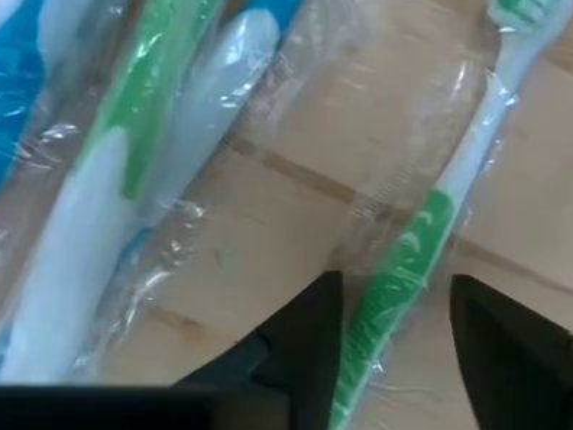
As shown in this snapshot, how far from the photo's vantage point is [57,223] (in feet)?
0.317

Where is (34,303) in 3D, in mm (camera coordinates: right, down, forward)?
(-50, 18, 102)

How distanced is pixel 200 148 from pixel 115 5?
0.102ft

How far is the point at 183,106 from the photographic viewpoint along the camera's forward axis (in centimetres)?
9.7

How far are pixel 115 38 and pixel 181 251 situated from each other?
0.147 feet

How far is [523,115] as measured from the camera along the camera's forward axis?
3.74 inches

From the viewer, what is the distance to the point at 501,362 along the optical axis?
73 mm

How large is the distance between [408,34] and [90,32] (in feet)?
0.204

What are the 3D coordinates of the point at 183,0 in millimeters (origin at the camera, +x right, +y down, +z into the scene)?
(-19, -39, 90)

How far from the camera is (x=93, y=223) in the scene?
9.7 cm

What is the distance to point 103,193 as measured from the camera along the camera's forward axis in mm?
95

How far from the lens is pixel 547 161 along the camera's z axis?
9.6cm

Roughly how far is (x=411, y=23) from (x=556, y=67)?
0.032 m

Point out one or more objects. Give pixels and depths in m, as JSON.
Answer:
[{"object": "green-and-white toothbrush", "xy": [469, 167], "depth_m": 0.098}]

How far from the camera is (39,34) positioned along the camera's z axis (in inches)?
3.53
